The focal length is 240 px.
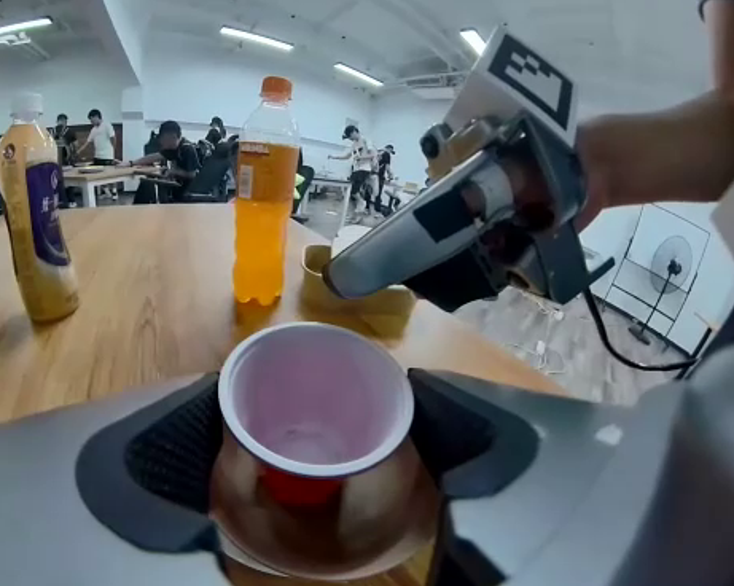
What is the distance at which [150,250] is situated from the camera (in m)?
0.30

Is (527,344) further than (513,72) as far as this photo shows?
Yes

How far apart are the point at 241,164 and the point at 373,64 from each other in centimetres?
636.6

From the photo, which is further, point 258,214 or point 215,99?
point 215,99

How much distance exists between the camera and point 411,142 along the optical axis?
506.2 centimetres

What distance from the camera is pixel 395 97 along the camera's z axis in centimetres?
491.0

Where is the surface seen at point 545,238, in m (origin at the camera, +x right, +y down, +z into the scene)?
(0.103, -0.028, 0.123)

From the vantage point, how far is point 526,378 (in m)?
0.26

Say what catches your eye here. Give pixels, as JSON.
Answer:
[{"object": "red cup", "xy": [316, 406]}]

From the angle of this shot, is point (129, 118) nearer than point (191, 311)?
No

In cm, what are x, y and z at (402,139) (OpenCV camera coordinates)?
(97.3, -369.3, 517.0)

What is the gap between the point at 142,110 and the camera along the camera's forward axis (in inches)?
99.14

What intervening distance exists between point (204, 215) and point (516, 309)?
9.458 ft

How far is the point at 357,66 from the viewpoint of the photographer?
4.08 metres

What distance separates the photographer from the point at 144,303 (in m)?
0.20

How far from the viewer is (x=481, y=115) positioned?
0.369 ft

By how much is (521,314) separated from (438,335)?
8.663 ft

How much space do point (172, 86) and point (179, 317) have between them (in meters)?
5.90
